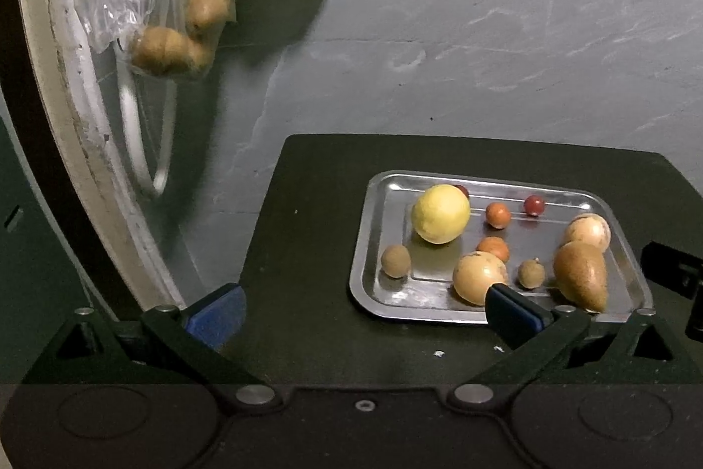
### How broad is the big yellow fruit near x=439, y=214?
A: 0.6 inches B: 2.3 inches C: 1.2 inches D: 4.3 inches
B

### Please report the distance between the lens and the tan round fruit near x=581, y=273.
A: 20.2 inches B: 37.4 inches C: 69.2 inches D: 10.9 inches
D

